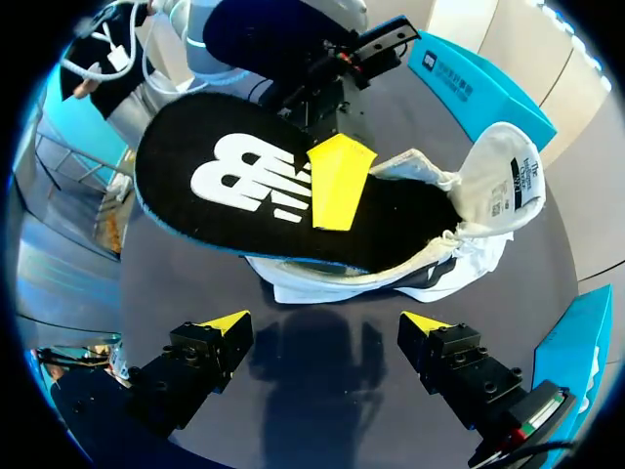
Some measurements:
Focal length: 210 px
Q1. How far apart are pixel (x=362, y=405) and pixel (x=263, y=170) in real space, point to point? Use inches. No need to be exact. Answer in JSON.
A1. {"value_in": 9}

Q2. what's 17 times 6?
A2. 102

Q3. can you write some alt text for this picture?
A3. a robot gripper holds a black insole over a white shoe on a dark gray table, with bright blue bins nearby.

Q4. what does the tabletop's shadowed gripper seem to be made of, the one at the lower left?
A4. it looks like black metal or hard plastic with a yellow tip.

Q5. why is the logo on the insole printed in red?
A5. it's actually white, not red

